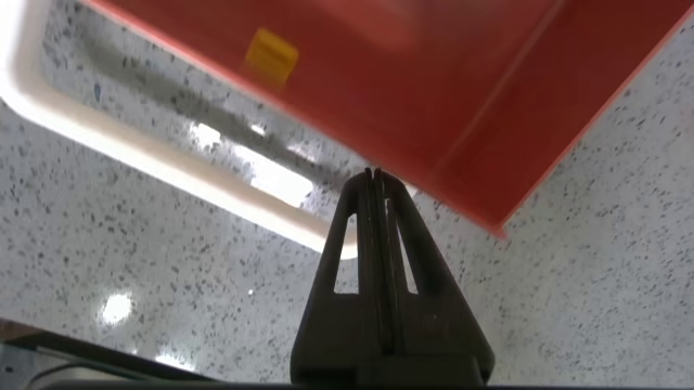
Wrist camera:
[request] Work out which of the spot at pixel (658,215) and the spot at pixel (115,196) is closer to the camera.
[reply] The spot at pixel (115,196)
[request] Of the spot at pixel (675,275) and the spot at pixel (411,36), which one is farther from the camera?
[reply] The spot at pixel (675,275)
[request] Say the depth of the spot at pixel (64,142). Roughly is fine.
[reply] 16 cm
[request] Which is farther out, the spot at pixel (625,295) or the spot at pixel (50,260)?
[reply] The spot at pixel (625,295)
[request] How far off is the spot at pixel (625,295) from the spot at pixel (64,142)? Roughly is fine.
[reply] 35 cm
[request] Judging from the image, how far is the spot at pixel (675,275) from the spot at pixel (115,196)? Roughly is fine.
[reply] 35 cm
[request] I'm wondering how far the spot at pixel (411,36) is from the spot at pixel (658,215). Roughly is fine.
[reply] 19 cm
